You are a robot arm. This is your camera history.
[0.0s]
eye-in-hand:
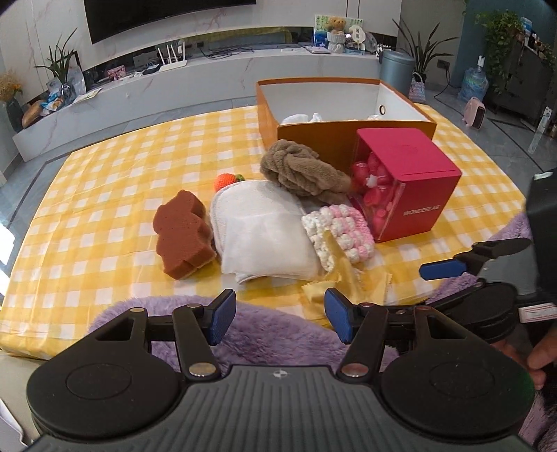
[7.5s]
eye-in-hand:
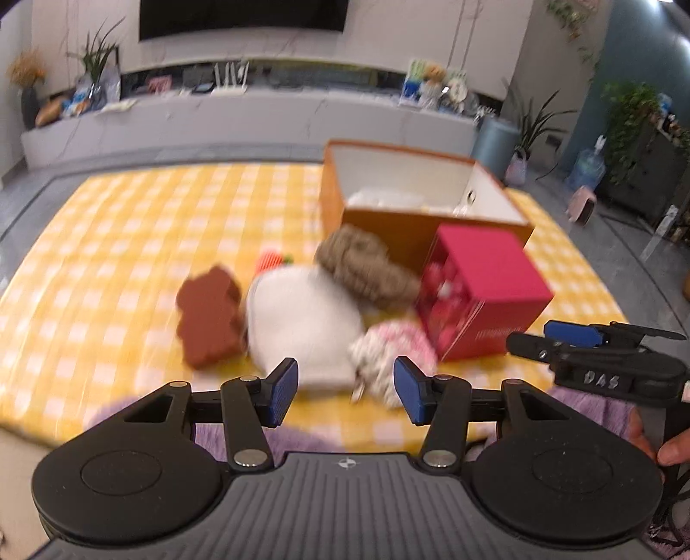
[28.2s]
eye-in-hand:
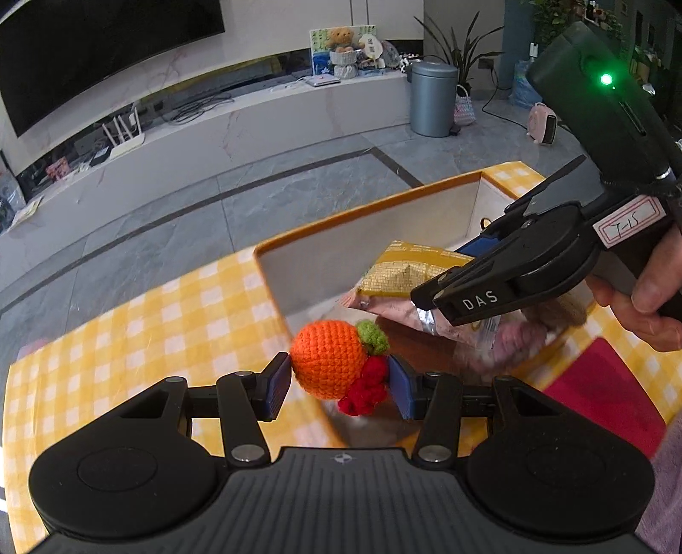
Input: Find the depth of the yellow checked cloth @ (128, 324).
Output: 371 mm.
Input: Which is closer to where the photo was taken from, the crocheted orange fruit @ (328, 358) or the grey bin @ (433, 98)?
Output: The crocheted orange fruit.
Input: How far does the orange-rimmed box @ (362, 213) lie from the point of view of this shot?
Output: 313 mm.
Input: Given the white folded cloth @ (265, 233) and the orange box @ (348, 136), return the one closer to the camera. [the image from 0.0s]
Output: The white folded cloth.
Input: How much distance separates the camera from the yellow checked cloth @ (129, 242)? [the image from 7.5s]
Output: 438 mm.
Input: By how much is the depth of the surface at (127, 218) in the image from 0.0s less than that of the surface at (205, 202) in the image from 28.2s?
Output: 900 mm.
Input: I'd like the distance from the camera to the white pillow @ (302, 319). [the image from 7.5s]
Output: 324 mm.
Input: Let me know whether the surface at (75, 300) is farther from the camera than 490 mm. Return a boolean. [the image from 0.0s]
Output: False
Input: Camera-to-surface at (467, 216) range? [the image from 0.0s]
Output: 383 mm.
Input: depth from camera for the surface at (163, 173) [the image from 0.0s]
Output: 458 mm.
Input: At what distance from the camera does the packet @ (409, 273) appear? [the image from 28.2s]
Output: 209 mm.
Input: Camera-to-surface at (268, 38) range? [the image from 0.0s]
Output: 1555 mm.
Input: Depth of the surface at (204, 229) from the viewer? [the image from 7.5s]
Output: 480 mm.
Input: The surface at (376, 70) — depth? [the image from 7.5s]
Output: 1616 mm.
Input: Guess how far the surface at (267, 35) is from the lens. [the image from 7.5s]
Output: 1366 mm.
